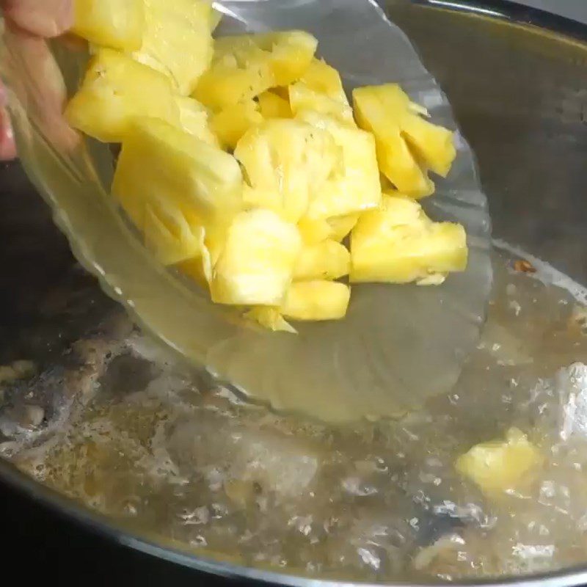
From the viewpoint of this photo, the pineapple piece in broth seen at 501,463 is 17.9 inches away.
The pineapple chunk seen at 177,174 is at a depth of 14.6 inches.
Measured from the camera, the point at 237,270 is 15.3 inches away.
